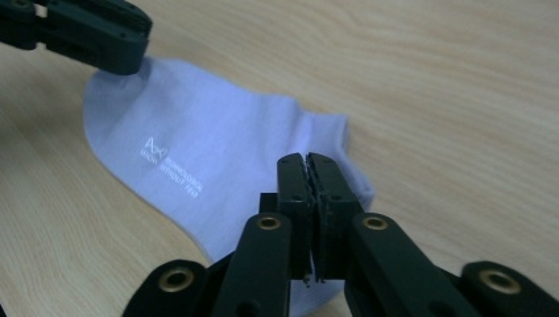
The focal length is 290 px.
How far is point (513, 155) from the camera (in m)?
0.13
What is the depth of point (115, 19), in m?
0.15
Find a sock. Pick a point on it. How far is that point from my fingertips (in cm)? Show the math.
Where the fingertips would meet: pixel (301, 175), depth ≈ 11.2 cm
Sock: pixel (191, 136), depth ≈ 16.1 cm
Forward = object depth - fingertip depth = 16.1 - 11.2 = 4.9 cm
Right of the fingertips ≈ -5.8 cm
Down from the fingertips ≈ -1.9 cm
Straight-line distance = √(forward² + right² + down²) = √(4.9² + (-5.8)² + (-1.9)²) = 7.8 cm
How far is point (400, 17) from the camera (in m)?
0.19
